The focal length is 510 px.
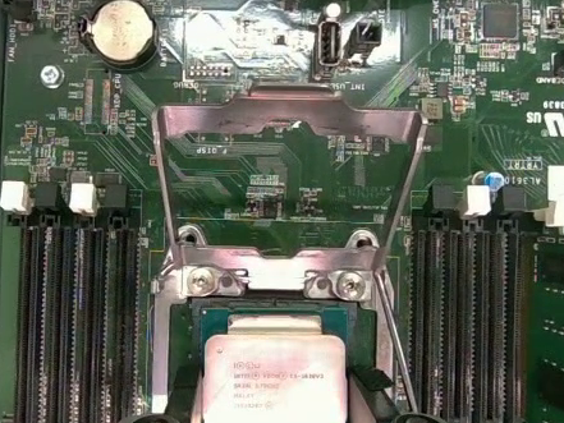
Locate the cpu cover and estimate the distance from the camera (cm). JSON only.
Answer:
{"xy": [284, 107], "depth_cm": 16.2}

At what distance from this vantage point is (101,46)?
0.155m

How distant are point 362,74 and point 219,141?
0.051 m

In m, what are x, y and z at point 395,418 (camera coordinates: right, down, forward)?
(0.026, 0.047, 0.119)

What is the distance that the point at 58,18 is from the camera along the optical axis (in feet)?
0.523

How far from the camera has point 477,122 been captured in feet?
0.551

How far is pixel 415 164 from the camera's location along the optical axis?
16.6 centimetres

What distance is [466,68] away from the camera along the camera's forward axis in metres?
0.168

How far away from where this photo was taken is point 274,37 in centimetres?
16.4

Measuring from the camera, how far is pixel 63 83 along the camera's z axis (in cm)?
15.9

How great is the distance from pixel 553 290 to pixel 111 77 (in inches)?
5.86

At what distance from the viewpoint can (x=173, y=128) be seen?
0.160 meters

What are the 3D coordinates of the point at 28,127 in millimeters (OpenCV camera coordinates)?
(-83, -27, 159)

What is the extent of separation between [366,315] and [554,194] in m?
0.072

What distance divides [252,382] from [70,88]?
0.110 metres
